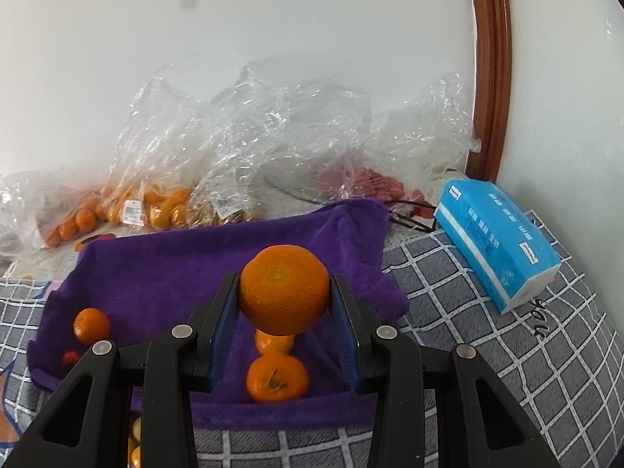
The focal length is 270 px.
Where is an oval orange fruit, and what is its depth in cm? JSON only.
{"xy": [283, 296], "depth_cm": 10.1}
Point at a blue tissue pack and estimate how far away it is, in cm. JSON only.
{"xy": [508, 254], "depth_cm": 18.2}
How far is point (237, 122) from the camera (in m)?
0.315
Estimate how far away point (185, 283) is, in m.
0.277
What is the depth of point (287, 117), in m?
0.217
